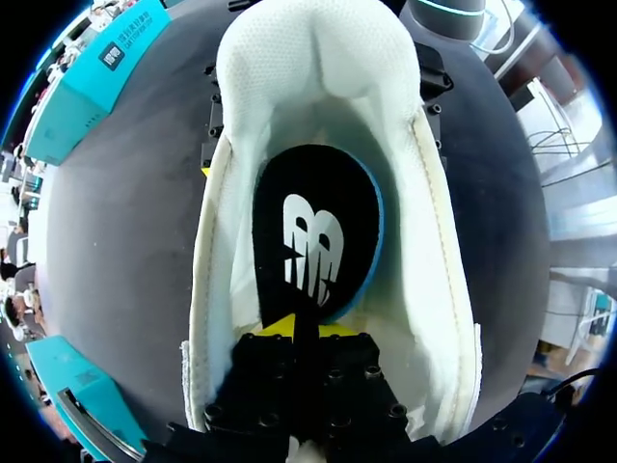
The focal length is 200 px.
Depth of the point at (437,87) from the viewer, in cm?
~6.4cm
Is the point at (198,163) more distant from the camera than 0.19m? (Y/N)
N
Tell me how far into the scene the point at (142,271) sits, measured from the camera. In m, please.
~0.142m
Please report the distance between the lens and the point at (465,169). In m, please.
~0.138m
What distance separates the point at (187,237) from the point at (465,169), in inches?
~9.7in
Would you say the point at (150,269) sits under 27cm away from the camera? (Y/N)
Y
